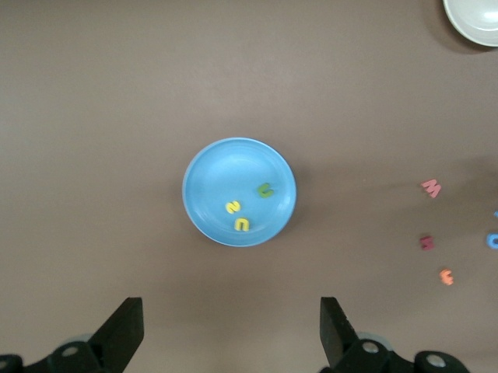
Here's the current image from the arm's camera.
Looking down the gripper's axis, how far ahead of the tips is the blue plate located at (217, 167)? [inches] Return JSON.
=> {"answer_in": 15.0}
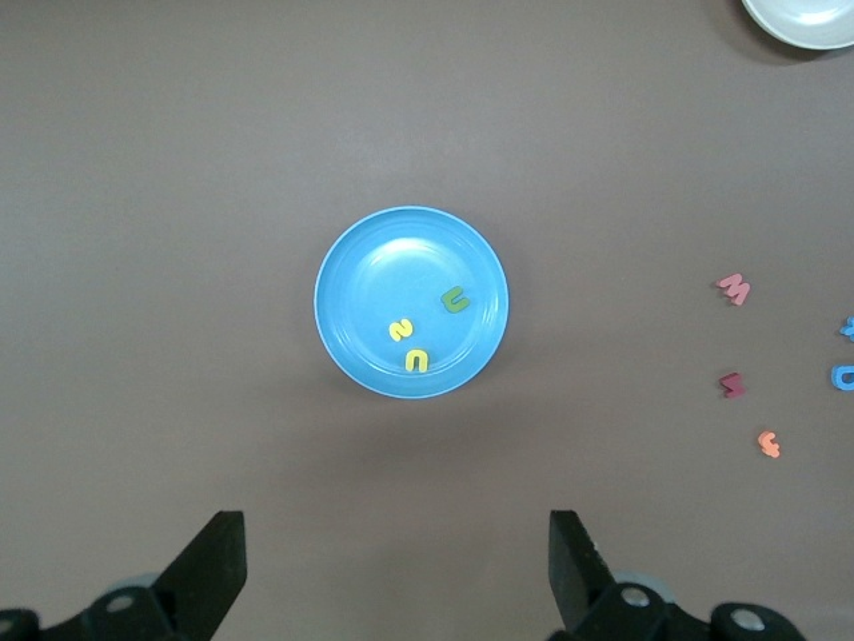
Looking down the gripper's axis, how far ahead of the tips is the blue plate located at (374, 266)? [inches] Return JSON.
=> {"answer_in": 15.1}
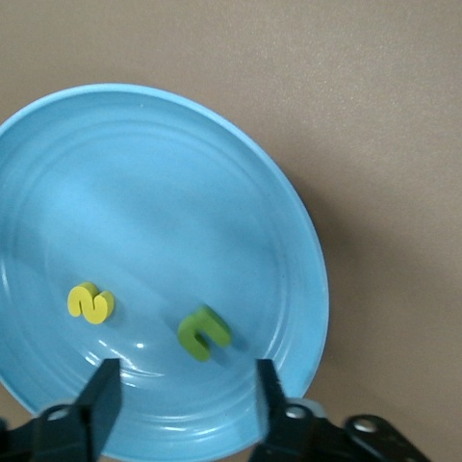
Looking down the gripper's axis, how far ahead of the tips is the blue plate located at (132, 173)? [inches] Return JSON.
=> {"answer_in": 1.1}
